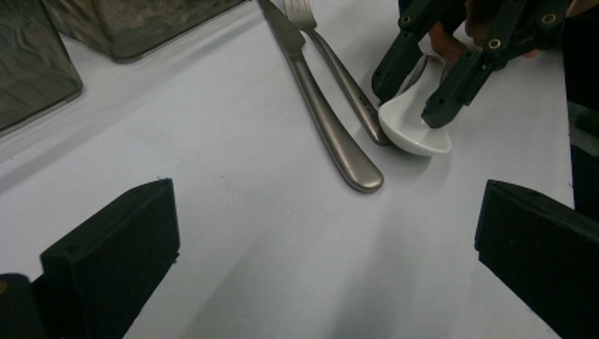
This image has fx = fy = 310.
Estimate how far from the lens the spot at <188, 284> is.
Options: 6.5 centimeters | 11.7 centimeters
11.7 centimeters
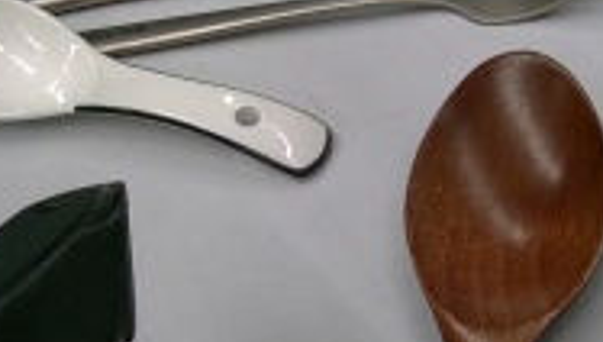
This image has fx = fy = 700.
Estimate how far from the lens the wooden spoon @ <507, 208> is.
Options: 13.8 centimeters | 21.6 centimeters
13.8 centimeters
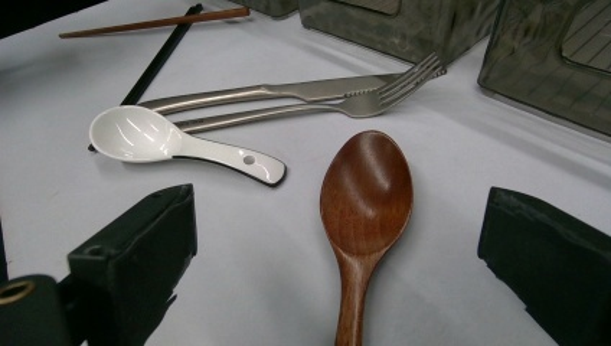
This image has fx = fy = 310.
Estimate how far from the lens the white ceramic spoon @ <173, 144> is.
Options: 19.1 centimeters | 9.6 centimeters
19.1 centimeters
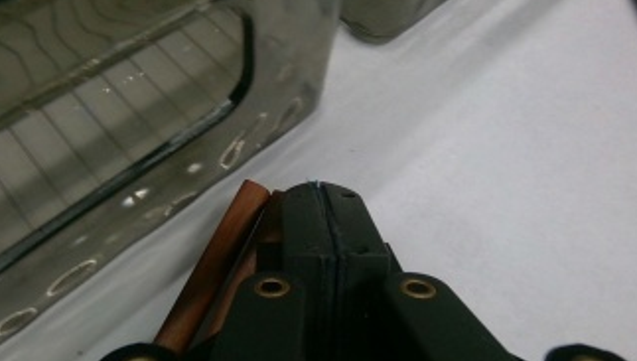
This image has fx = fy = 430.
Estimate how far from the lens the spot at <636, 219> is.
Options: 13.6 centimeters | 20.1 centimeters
13.6 centimeters
